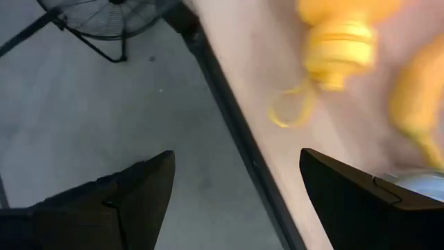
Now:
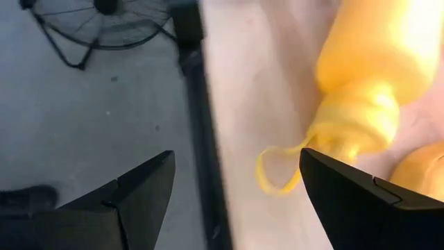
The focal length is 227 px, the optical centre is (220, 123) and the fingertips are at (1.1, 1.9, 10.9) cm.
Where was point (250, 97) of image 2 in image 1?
[252, 53]
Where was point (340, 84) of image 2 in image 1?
[322, 17]
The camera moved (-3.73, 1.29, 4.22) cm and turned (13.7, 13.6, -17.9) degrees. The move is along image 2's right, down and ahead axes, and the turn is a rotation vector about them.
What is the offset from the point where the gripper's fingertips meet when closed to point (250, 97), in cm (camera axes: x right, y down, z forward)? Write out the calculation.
Match in image 1: (252, 53)
Lens distortion: small
Without the rotation = (252, 53) rotated by (-13.7, -13.6, 17.9) degrees = (209, 113)
Shift in x = 209 - 250 = -41 px
Pixels from centre = 209 - 220 = -11 px
Depth = (focal length * move right - pixels from centre * move ahead) / shift = (227 * (-3.73) - (-11) * 4.22) / (-41) = (-846.71 - (-46.42)) / (-41) = -800.29 / (-41) = 19.5 cm
Right of the camera = (x - centre x) * depth / focal length = (250 - 220) * 19.5 / 227 = 2.6 cm
Down from the camera = (y - centre y) * depth / focal length = (97 - 123) * 19.5 / 227 = -2.2 cm
Offset = (right, down, depth) - fingertips = (2.6, -2.2, 19.5) - (1.1, 1.9, 10.9) = (1.5, -4.1, 8.6) cm
Between the fingers? no
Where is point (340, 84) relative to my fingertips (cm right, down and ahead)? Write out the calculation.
Match in image 1: (322, 17)
Lens distortion: small
Without the rotation = (322, 17) rotated by (-13.7, -13.6, 17.9) degrees = (274, 105)
Shift in x = 274 - 340 = -66 px
Pixels from centre = 274 - 220 = 54 px
Depth = (focal length * move right - pixels from centre * move ahead) / shift = (227 * (-3.73) - 54 * 4.22) / (-66) = (-846.71 - 227.88) / (-66) = -1074.59 / (-66) = 16.3 cm
Right of the camera = (x - centre x) * depth / focal length = (340 - 220) * 16.3 / 227 = 8.6 cm
Down from the camera = (y - centre y) * depth / focal length = (84 - 123) * 16.3 / 227 = -2.8 cm
Offset = (right, down, depth) - fingertips = (8.6, -2.8, 16.3) - (1.1, 1.9, 10.9) = (7.5, -4.7, 5.4) cm
Between the fingers? no
